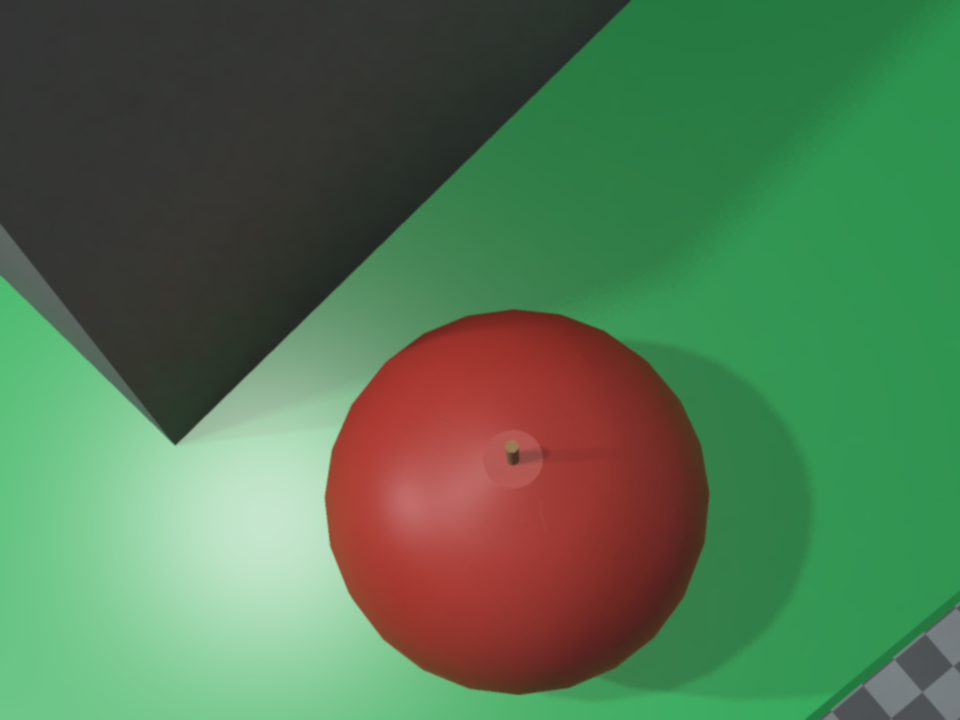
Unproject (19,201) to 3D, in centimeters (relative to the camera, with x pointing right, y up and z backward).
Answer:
(-7.4, 2.5, -30.7)

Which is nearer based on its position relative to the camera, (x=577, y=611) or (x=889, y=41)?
(x=577, y=611)

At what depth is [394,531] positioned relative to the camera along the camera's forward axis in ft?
1.222

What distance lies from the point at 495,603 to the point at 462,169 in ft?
0.441

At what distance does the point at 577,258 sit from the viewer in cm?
45.7

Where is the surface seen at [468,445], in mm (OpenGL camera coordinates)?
(-2, -16, -370)

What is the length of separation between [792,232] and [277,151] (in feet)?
0.467

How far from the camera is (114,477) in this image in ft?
1.464

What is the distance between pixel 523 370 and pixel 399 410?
2.6cm

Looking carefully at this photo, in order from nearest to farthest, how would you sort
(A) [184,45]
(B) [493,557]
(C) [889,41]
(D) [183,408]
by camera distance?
(A) [184,45], (B) [493,557], (D) [183,408], (C) [889,41]

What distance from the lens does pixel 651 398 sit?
1.258 ft

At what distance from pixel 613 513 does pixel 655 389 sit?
0.031 metres

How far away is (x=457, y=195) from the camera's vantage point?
0.463 metres

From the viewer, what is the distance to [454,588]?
0.369 meters

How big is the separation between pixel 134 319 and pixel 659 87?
0.157m

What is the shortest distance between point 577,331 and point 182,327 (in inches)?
3.24

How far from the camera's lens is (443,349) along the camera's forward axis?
1.264 ft

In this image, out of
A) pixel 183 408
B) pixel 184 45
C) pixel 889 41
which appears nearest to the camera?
pixel 184 45

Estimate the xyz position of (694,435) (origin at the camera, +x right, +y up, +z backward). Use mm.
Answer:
(44, -16, -395)

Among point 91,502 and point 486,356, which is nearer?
point 486,356

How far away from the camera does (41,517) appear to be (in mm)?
444

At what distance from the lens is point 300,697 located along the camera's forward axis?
0.430 m
